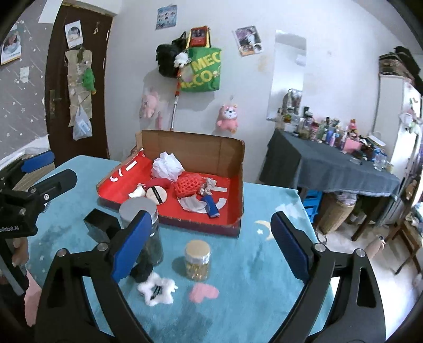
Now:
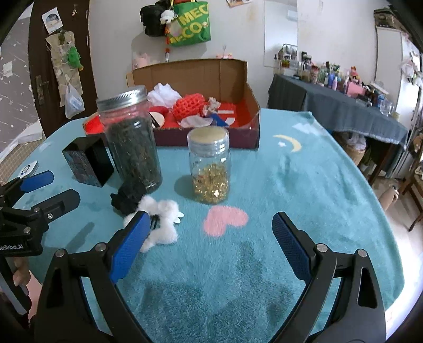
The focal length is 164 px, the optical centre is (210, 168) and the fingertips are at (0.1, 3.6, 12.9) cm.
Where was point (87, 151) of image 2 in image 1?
[107, 230]
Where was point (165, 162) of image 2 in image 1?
[166, 241]
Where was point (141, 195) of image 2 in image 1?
[149, 271]
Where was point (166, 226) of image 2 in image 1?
[166, 294]
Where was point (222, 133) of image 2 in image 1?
[206, 250]
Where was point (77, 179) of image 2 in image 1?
[93, 239]
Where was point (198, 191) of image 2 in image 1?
[188, 273]
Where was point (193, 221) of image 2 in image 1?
[183, 291]
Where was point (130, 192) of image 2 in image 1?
[142, 270]
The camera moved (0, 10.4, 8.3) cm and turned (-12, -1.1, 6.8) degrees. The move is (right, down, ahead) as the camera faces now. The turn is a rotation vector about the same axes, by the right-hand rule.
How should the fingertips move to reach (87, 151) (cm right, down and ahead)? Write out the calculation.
In image 1: (107, 230)
Lens distortion: too large to triangulate
Depth by eye: about 17.1 cm
Right of the camera: about -16.3 cm
Down from the camera: about -2.2 cm
Offset = (right, down, depth) - fingertips = (-16.3, -2.2, 17.1) - (0.1, 3.6, 12.9) = (-16.4, -5.8, 4.2) cm
Between the fingers? no
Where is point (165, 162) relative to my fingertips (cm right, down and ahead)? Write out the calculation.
In image 1: (166, 241)
Lens distortion: too large to triangulate
Depth by eye: about 25.0 cm
Right of the camera = (x - centre x) * depth / focal length = (165 - 210) * 25.0 / 164 = -6.9 cm
Down from the camera = (y - centre y) * depth / focal length = (162 - 168) * 25.0 / 164 = -0.9 cm
Offset = (right, down, depth) - fingertips = (-6.9, -0.9, 25.0) - (0.1, 3.6, 12.9) = (-7.0, -4.5, 12.1) cm
Between the fingers? no
